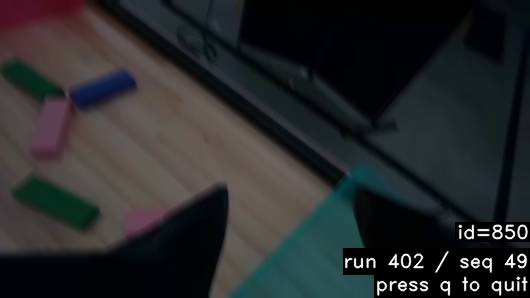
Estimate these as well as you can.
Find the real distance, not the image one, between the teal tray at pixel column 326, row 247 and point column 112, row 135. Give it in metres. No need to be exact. Around 0.3 m
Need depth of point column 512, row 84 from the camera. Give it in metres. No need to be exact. Around 2.6 m
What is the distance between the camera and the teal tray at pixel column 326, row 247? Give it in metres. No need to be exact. Around 0.3 m
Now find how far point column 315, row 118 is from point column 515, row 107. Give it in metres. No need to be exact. Around 2.1 m
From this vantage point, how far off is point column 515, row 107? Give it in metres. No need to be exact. Around 2.4 m
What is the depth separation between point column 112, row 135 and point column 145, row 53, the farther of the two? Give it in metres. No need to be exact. Around 0.1 m
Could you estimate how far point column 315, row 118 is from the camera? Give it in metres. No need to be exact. Around 1.7 m
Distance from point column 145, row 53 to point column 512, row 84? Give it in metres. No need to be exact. Around 3.4 m
